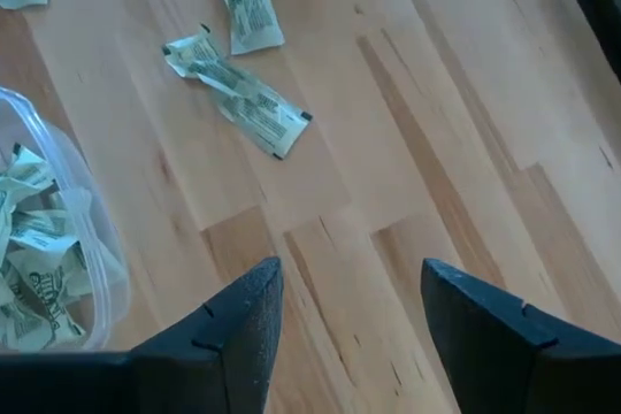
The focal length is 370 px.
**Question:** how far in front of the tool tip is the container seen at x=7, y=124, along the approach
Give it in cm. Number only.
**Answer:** 12.8

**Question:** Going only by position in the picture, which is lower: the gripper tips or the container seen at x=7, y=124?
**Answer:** the gripper tips

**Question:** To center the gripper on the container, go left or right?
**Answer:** left

